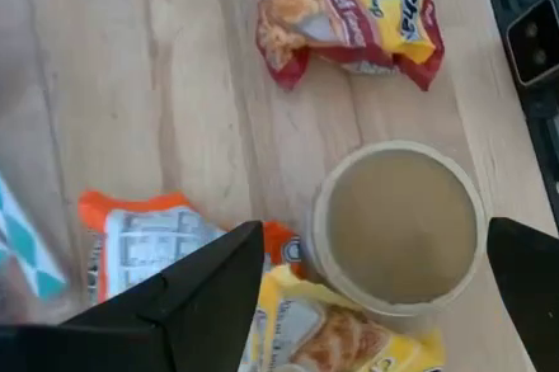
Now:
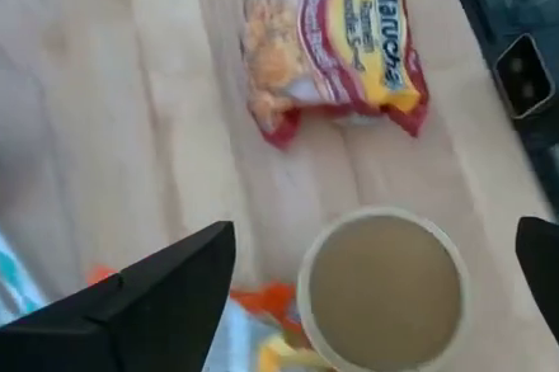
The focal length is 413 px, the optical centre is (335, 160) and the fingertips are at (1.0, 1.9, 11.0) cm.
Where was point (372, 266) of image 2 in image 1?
[392, 198]
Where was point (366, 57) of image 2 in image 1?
[385, 2]
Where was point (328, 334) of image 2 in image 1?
[344, 261]
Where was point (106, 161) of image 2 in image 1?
[98, 85]
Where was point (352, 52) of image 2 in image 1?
out of view
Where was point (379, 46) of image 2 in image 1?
out of view
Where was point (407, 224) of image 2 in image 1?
[429, 160]
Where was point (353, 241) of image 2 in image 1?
[375, 173]
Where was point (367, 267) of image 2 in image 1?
[387, 199]
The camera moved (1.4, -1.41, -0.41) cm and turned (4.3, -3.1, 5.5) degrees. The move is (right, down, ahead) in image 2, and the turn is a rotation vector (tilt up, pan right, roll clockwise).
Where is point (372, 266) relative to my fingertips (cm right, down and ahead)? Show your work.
Same point in image 1: (392, 198)
Lens distortion: small
With the camera's turn undone = (392, 198) rotated by (-4.3, 3.1, -5.5) degrees = (421, 223)
Shift in x = 421 - 372 = 49 px
Pixels from centre = 421 - 335 = 86 px
Depth = (focal length · move right - pixels from centre · move ahead) / shift = (413 · 1.4 - 86 · (-0.41)) / 49 = (578.2 - (-35.26)) / 49 = 613.46 / 49 = 12.5 cm
Right of the camera = (x - centre x) · depth / focal length = (372 - 335) · 12.5 / 413 = 1.1 cm
Down from the camera = (y - centre y) · depth / focal length = (266 - 160) · 12.5 / 413 = 3.2 cm
Offset = (right, down, depth) - fingertips = (1.1, 3.2, 12.5) - (1.0, 1.9, 11.0) = (0.1, 1.3, 1.5) cm
If I closed now, would that point be between the fingertips? maybe
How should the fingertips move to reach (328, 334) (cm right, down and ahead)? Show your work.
Same point in image 1: (344, 261)
Lens distortion: small
With the camera's turn undone = (344, 261) rotated by (-4.3, 3.1, -5.5) degrees = (378, 292)
Shift in x = 378 - 328 = 50 px
Pixels from centre = 378 - 335 = 43 px
Depth = (focal length · move right - pixels from centre · move ahead) / shift = (413 · 1.4 - 43 · (-0.41)) / 50 = (578.2 - (-17.63)) / 50 = 595.83 / 50 = 11.9 cm
Right of the camera = (x - centre x) · depth / focal length = (328 - 335) · 11.9 / 413 = -0.2 cm
Down from the camera = (y - centre y) · depth / focal length = (334 - 160) · 11.9 / 413 = 5.0 cm
Offset = (right, down, depth) - fingertips = (-0.2, 5.0, 11.9) - (1.0, 1.9, 11.0) = (-1.2, 3.1, 0.9) cm
If I closed now, would that point be between the fingertips? no
